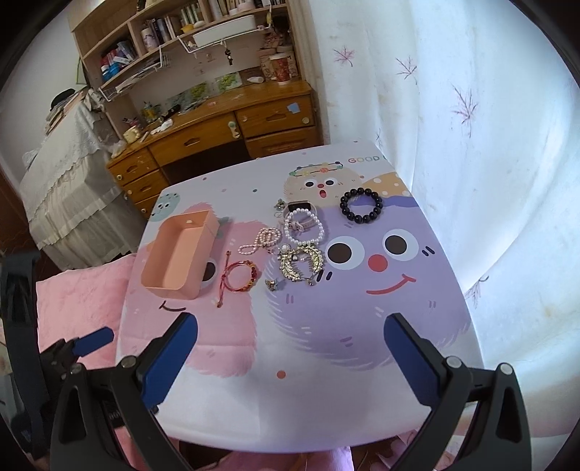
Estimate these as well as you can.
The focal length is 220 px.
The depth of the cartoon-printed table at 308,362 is 27.8 centimetres.
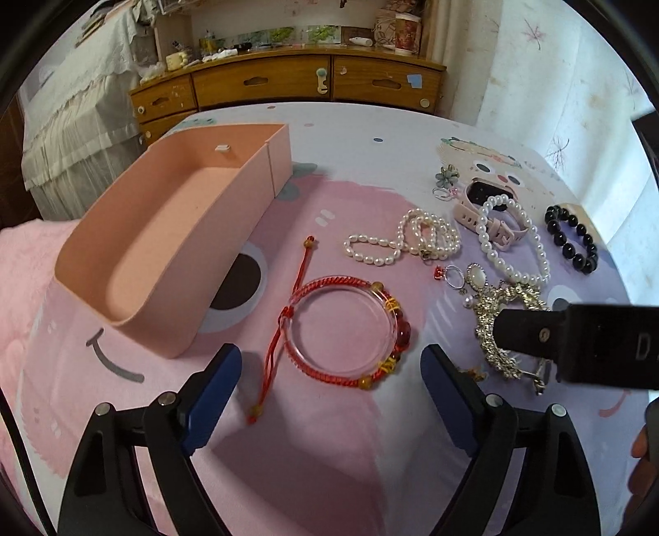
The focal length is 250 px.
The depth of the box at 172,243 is 16.2 centimetres.
